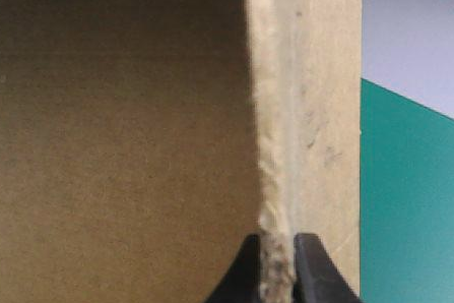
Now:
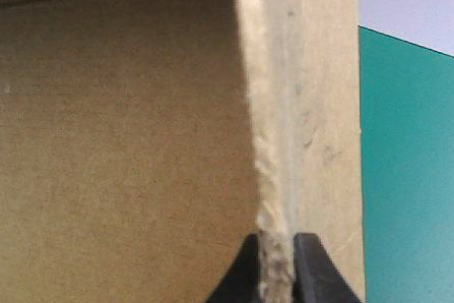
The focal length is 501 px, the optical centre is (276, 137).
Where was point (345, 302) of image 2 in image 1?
on the gripper
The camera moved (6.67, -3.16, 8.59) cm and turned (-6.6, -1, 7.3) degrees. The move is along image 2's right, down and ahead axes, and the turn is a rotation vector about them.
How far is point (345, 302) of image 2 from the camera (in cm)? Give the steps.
In image 1: it moves with the camera, so can't triangulate
Estimated depth ≈ 8.8 cm
